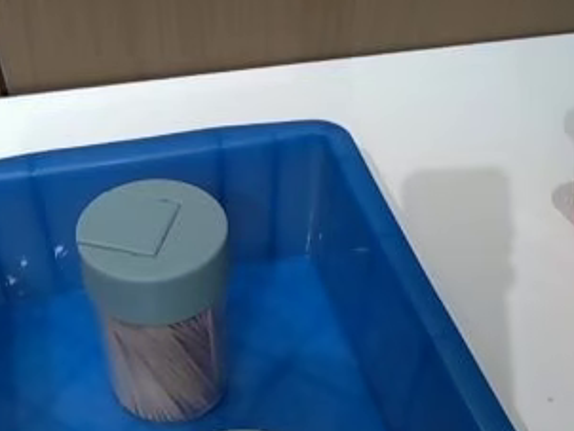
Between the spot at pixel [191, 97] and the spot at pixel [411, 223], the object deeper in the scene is the spot at pixel [191, 97].
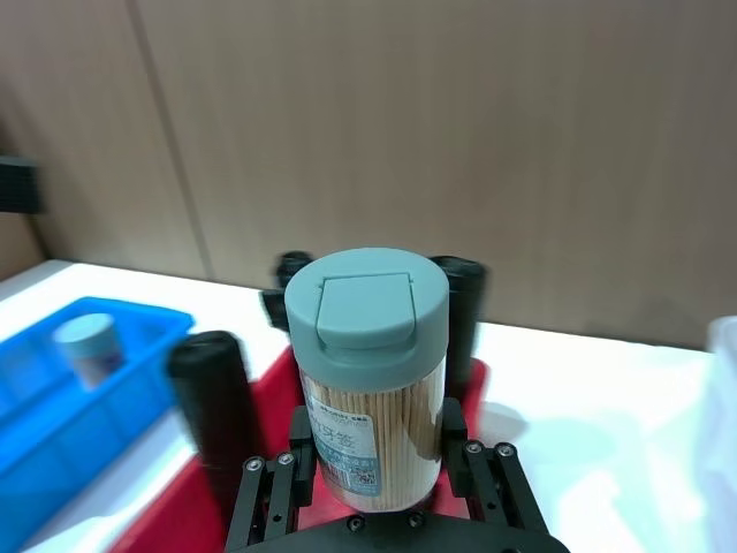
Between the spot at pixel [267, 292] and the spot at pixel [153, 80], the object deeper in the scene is the spot at pixel [153, 80].
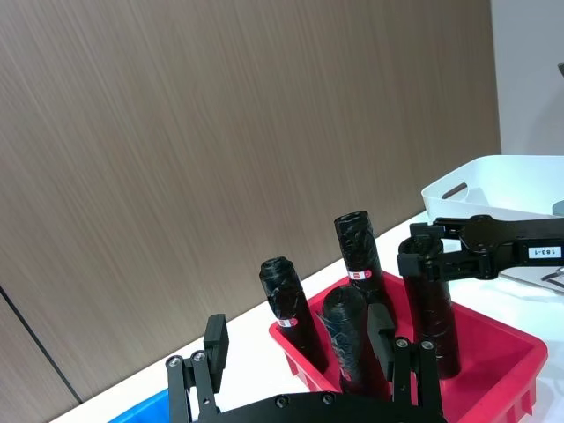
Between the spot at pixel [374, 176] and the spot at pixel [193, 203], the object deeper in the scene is the spot at pixel [374, 176].
